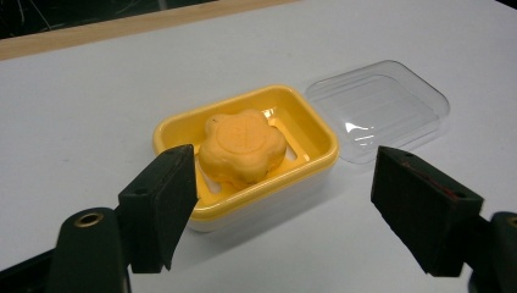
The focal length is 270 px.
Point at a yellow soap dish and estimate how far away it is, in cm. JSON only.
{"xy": [305, 125], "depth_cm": 22.8}
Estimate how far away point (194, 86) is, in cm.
28.9
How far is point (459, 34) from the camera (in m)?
0.38
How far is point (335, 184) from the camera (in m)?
0.22
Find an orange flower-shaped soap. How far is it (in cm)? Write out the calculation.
Position in the image: (243, 147)
Opposite edges: (208, 177), (266, 119)
Apparent span = √((266 − 208)² + (177 − 119)²) = 82 px
True span ≈ 6.1 cm
Distance from the camera = focal length × true span ÷ apparent span = 270 × 6.1 ÷ 82 = 20.1 cm
